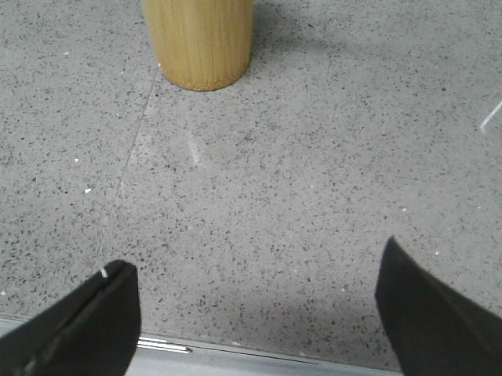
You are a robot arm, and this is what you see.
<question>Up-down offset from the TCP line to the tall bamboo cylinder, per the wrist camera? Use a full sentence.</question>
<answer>Relative to where the jaws point in the wrist view, the tall bamboo cylinder is 7 centimeters up.</answer>
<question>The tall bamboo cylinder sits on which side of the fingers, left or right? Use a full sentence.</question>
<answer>The tall bamboo cylinder is positioned to the gripper's left.</answer>
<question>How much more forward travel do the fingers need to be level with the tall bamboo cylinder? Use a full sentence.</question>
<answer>Only counting the approach direction, the tall bamboo cylinder is forward of the fingertip plane by 18 centimeters.</answer>
